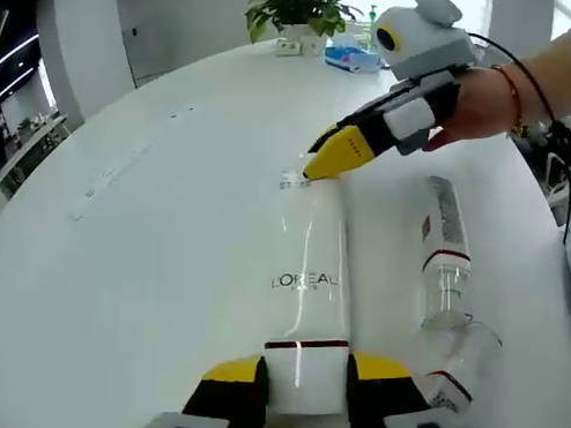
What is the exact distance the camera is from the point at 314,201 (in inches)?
6.34

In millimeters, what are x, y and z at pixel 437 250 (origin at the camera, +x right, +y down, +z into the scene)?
(93, 20, 128)

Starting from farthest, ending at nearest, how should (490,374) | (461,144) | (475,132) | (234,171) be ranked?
(461,144) → (234,171) → (475,132) → (490,374)

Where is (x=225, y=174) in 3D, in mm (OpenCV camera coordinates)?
(-59, -40, 237)

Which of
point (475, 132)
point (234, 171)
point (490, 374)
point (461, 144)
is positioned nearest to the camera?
point (490, 374)

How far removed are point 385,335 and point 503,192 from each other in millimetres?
240

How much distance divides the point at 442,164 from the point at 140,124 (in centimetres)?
50.6

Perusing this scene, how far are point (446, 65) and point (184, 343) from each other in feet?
0.87

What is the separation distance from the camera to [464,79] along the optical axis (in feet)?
0.42

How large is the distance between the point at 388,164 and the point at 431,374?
19.9 cm

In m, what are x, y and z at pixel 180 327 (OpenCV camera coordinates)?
(-0.068, 0.070, 0.133)

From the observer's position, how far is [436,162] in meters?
0.24

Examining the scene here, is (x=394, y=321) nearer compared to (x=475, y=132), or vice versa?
(x=394, y=321)

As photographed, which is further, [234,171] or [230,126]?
[230,126]

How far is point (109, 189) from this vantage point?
0.823 ft

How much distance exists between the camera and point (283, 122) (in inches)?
12.19

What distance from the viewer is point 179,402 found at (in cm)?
9.9

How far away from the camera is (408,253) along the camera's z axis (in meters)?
0.16

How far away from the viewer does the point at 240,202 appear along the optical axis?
0.21 m

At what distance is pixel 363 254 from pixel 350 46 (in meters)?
0.62

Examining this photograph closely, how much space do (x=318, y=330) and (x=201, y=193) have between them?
16.9 cm

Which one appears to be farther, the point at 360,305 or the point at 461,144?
the point at 461,144

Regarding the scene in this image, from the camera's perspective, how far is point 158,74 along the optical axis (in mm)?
2240
